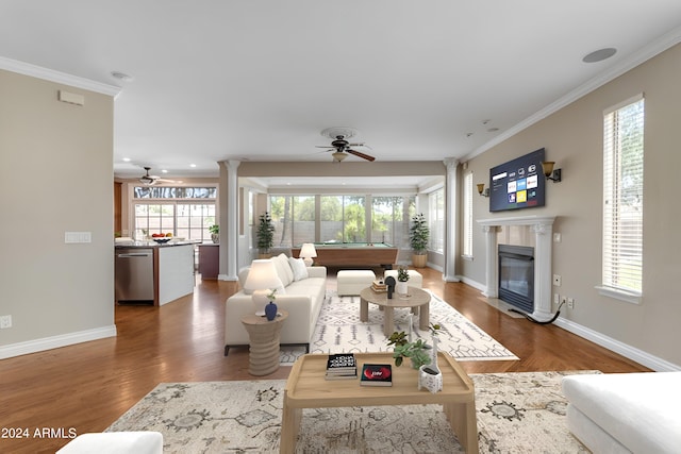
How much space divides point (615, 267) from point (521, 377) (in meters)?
1.66

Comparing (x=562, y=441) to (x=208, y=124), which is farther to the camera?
(x=208, y=124)

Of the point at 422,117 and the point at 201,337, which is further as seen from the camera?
the point at 422,117

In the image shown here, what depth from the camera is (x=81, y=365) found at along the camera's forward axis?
2740 mm

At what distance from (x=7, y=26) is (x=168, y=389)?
3.19 meters

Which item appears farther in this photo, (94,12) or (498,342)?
(498,342)

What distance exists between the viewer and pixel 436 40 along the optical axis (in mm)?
2553

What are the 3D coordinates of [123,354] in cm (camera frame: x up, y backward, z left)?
(-129, -297, 218)

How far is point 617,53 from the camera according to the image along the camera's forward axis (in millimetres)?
2742

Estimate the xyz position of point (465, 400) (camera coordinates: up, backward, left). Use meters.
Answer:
(-0.93, -1.58, -0.67)

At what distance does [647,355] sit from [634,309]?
1.31 ft

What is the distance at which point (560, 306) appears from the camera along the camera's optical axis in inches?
146

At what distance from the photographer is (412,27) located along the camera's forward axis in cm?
239

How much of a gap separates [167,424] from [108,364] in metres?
1.35

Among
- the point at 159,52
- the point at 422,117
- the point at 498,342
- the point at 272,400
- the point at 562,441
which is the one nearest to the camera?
the point at 562,441

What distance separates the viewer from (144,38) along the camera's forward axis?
253cm

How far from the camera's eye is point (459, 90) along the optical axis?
3488mm

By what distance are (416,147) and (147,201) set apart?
8051 mm

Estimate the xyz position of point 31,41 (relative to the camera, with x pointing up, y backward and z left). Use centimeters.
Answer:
(162, -258, 271)

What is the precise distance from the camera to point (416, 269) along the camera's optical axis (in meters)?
9.02

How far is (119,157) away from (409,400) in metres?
7.94

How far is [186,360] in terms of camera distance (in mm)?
2836

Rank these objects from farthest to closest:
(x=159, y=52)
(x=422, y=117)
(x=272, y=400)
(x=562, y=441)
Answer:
(x=422, y=117), (x=159, y=52), (x=272, y=400), (x=562, y=441)
